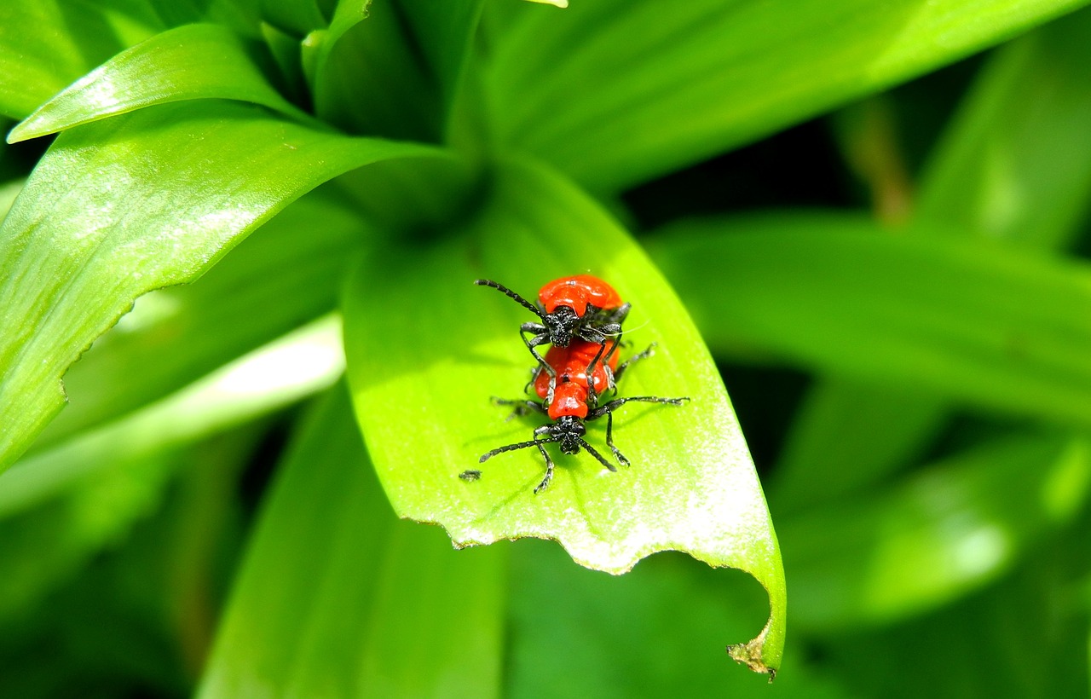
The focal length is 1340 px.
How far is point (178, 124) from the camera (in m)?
0.056
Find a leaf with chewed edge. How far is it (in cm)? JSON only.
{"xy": [487, 355], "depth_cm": 6.2}
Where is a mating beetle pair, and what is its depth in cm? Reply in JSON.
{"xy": [572, 366], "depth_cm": 6.6}
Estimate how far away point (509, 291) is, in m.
0.063
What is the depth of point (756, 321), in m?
0.082
